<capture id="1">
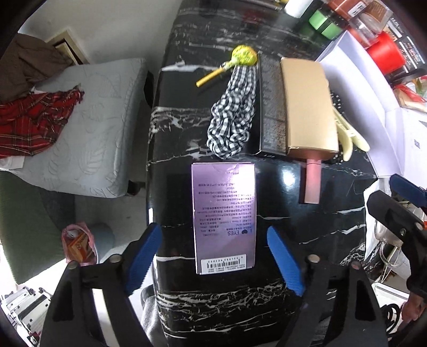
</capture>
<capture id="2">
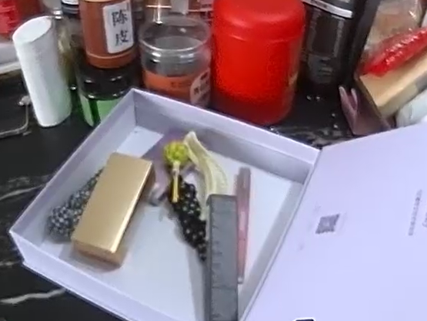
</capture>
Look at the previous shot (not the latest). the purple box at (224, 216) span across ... 50 mm
